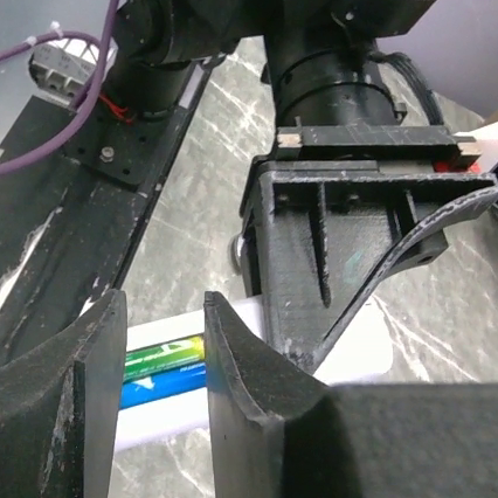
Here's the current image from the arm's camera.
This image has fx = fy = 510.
my fingertips and the green battery, less than 8.9 cm apart? (Y/N)
Y

